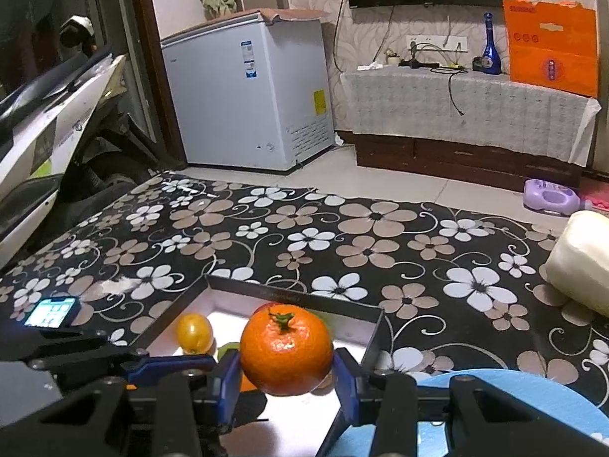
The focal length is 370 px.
Input: Which way does the lit phone slide in the picture if it's pulled toward the stemmed orange at column 287, row 351, left or right?
Output: right
Input: Which direction, left or right from the camera's perspective, does the stemmed orange at column 287, row 351 travel if someone pushes it directly away from the lit phone?
Output: right
Input: If a depth image from this camera shows near things brighter, would the lit phone appear brighter than the stemmed orange at column 287, row 351?
Output: no
Input: Under the rule 'ignore the stemmed orange at column 287, row 351 unless it is the farther of it and the lit phone from the lens', is the stemmed orange at column 287, row 351 ignored?
Output: yes
